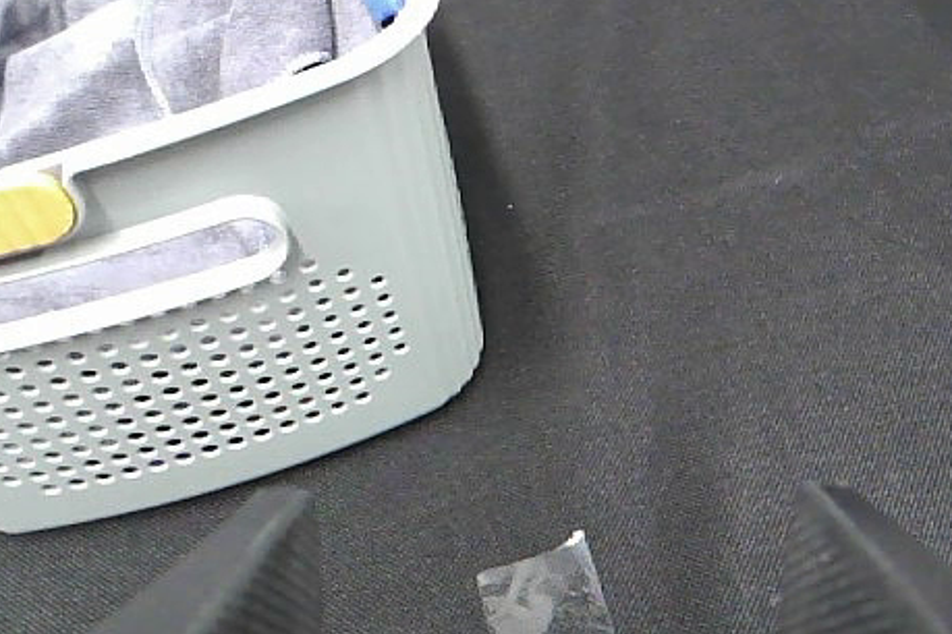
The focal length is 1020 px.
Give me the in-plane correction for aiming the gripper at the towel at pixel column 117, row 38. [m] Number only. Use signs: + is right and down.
[-0.195, -0.012]

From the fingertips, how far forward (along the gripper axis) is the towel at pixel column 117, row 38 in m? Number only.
0.392

